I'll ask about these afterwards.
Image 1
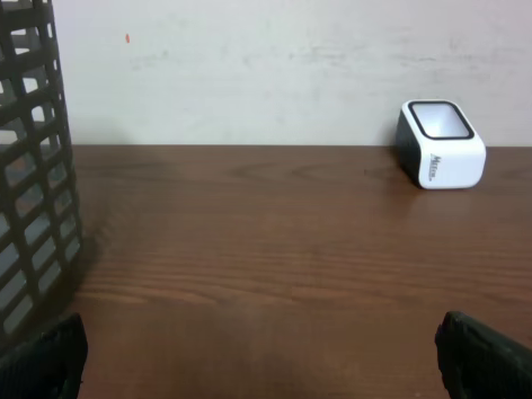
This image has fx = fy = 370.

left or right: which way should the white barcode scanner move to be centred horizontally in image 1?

left

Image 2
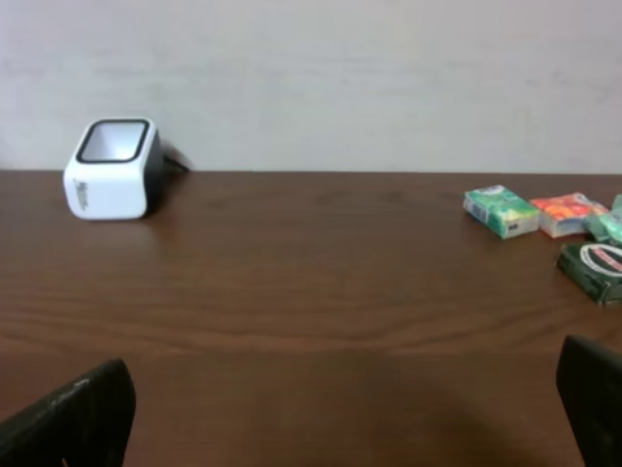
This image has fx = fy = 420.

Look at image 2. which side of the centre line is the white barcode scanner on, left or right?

left

